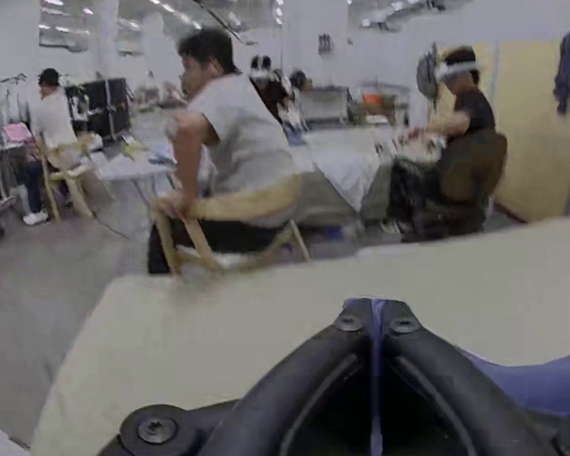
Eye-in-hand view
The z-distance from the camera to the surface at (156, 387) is 0.65 m.
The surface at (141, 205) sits 2.94 m from the camera.
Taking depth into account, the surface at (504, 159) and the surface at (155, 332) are 1.67 m apart.
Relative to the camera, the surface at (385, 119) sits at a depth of 3.80 m.
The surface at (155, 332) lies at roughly 0.81 m from the camera.
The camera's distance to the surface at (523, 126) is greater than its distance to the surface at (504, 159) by 0.36 m.
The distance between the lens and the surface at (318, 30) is 5.38 m.
